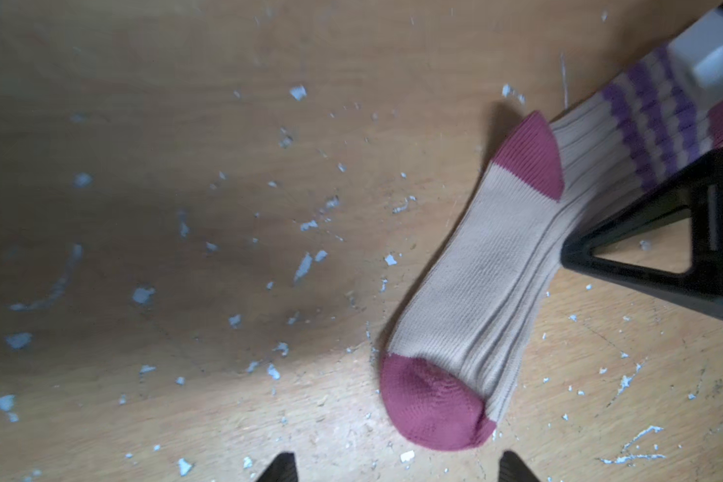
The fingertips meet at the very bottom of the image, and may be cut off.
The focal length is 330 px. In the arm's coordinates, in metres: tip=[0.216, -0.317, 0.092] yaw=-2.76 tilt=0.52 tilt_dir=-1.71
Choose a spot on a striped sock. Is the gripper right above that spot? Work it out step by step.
Striped sock: at (484, 290)
Where the gripper would land: (342, 377)
Offset right in the picture: about 0.082 m
Offset up in the picture: about 0.043 m
Picture right, in the arm's axes = (cos(yaw), sin(yaw)) = (cos(-2.76), sin(-2.76)) = (-0.928, -0.372)
Picture up, in the arm's axes = (-sin(yaw), cos(yaw)) = (0.372, -0.928)
Move = offset right * picture right + offset up * picture up = 0.082 * (-0.928, -0.372) + 0.043 * (0.372, -0.928) = (-0.060, -0.070) m
Goal = tip + move = (0.216, -0.317) + (-0.060, -0.070) = (0.156, -0.387) m
Length of the move = sqrt((-0.060)^2 + (-0.070)^2) = 0.092 m
Lined up (within 0.02 m)? 0.092 >= 0.02, so no
